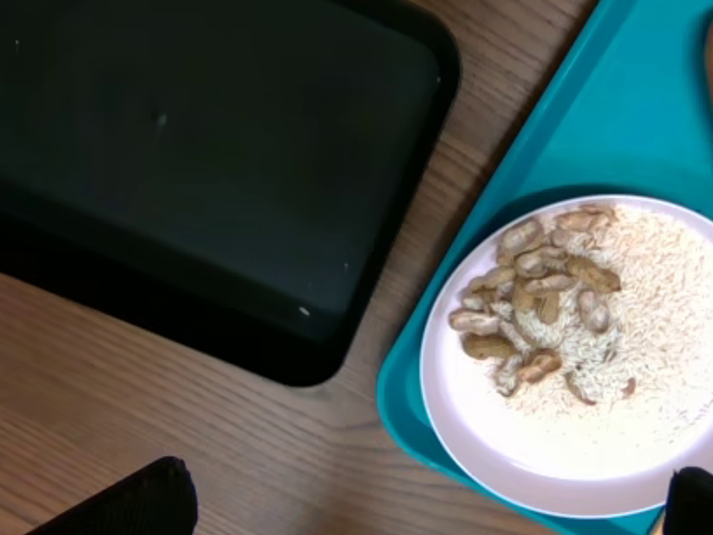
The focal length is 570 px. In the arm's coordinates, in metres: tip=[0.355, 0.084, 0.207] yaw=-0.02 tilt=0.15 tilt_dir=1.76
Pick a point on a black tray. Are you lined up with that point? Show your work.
Black tray: pixel (172, 126)
Going straight down, the gripper lands at: (443, 229)
Gap right in the picture: about -0.137 m
Gap up in the picture: about 0.051 m
Picture right, in the arm's axes = (cos(yaw), sin(yaw)) = (cos(-0.02), sin(-0.02)) = (1.000, -0.020)
Picture up, in the arm's axes = (-sin(yaw), cos(yaw)) = (0.020, 1.000)
Move = gap right * picture right + gap up * picture up = -0.137 * (1.000, -0.020) + 0.051 * (0.020, 1.000) = (-0.136, 0.054) m
Target = tip + move = (0.355, 0.084) + (-0.136, 0.054) = (0.219, 0.138) m
Distance to move = sqrt((-0.136)^2 + 0.054^2) = 0.146 m
Lined up (within 0.02 m)? 0.146 >= 0.02, so no
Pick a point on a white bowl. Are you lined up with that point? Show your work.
White bowl: pixel (582, 497)
Going straight down, the gripper lands at: (443, 229)
Gap right in the picture: about 0.084 m
Gap up in the picture: about -0.152 m
Picture right, in the arm's axes = (cos(yaw), sin(yaw)) = (cos(-0.02), sin(-0.02)) = (1.000, -0.020)
Picture up, in the arm's axes = (-sin(yaw), cos(yaw)) = (0.020, 1.000)
Move = gap right * picture right + gap up * picture up = 0.084 * (1.000, -0.020) + (-0.152) * (0.020, 1.000) = (0.081, -0.154) m
Target = tip + move = (0.355, 0.084) + (0.081, -0.154) = (0.436, -0.070) m
Distance to move = sqrt(0.081^2 + (-0.154)^2) = 0.174 m
Lined up (within 0.02 m)? 0.174 >= 0.02, so no
